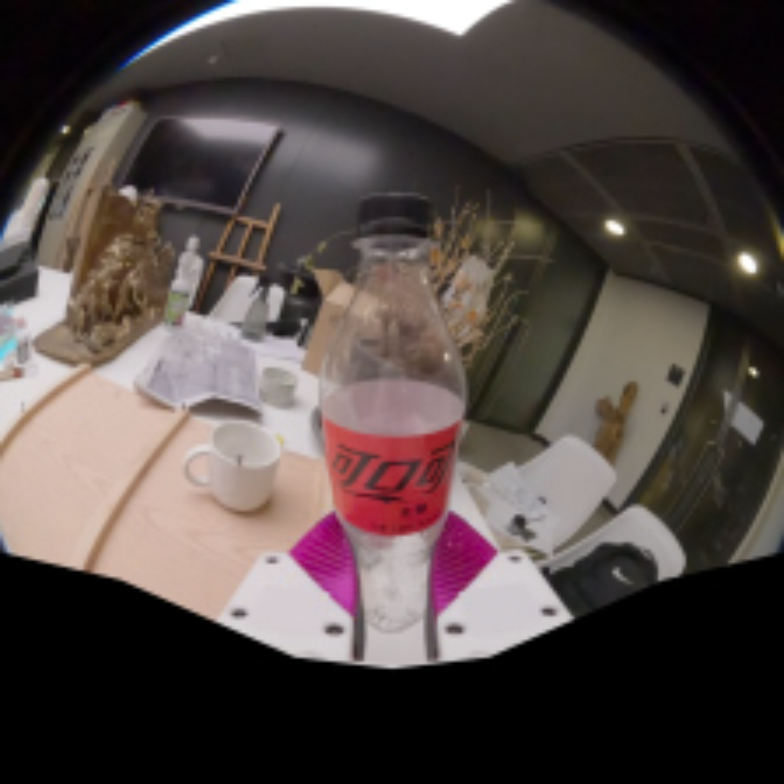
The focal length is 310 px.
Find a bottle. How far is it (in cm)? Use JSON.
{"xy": [393, 376], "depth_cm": 8.2}
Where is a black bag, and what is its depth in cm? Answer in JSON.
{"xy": [607, 575], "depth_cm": 56.6}
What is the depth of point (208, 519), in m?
0.288
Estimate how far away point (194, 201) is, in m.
1.687
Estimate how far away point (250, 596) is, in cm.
6.7
